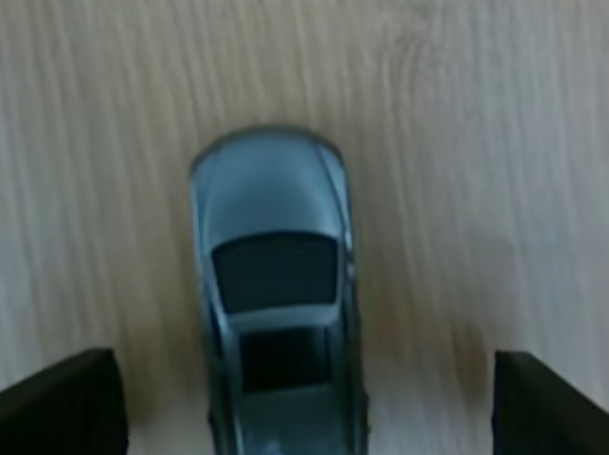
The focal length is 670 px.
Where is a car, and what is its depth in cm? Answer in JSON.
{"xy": [269, 186], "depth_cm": 10.5}
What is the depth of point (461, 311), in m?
0.13
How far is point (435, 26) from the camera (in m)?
0.12
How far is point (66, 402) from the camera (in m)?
0.09
